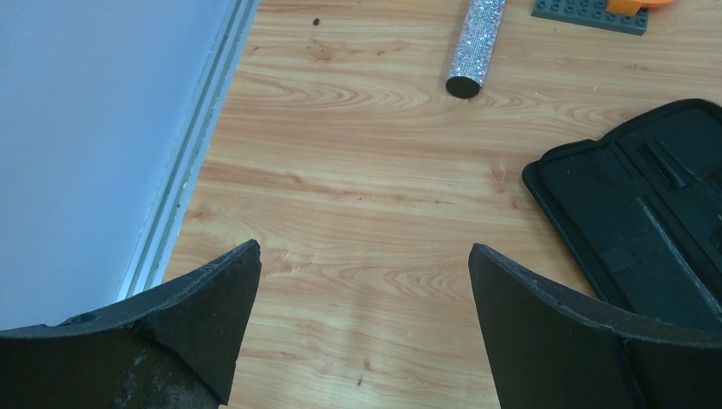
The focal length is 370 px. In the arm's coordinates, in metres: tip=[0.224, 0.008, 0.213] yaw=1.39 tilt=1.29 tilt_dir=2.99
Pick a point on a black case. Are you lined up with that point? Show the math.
Black case: at (625, 187)
Spot straight below the gripper: (385, 313)
Offset right in the image ≈ 0.233 m
Offset up in the image ≈ 0.115 m
Image right, in the arm's axes = (cos(yaw), sin(yaw)) = (cos(1.39), sin(1.39)) = (0.180, 0.984)
Image up, in the arm's axes = (-sin(yaw), cos(yaw)) = (-0.984, 0.180)
Move = offset right × image right + offset up × image up = 0.233 × (0.180, 0.984) + 0.115 × (-0.984, 0.180) = (-0.071, 0.250) m
New position = tip + move = (0.224, 0.008) + (-0.071, 0.250) = (0.153, 0.258) m
Length of the move = √((-0.071)² + 0.250²) = 0.260 m
Lined up (within 0.02 m)? 0.260 ≥ 0.02, so no
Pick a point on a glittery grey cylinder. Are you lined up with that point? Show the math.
Glittery grey cylinder: at (477, 38)
Spot straight below the gripper: (385, 313)
Offset right in the image ≈ 0.104 m
Offset up in the image ≈ 0.283 m
Image right, in the arm's axes = (cos(yaw), sin(yaw)) = (cos(1.39), sin(1.39)) = (0.180, 0.984)
Image up, in the arm's axes = (-sin(yaw), cos(yaw)) = (-0.984, 0.180)
Move = offset right × image right + offset up × image up = 0.104 × (0.180, 0.984) + 0.283 × (-0.984, 0.180) = (-0.260, 0.153) m
New position = tip + move = (0.224, 0.008) + (-0.260, 0.153) = (-0.036, 0.161) m
Length of the move = √((-0.260)² + 0.153²) = 0.302 m
Lined up (within 0.02 m)? 0.302 ≥ 0.02, so no
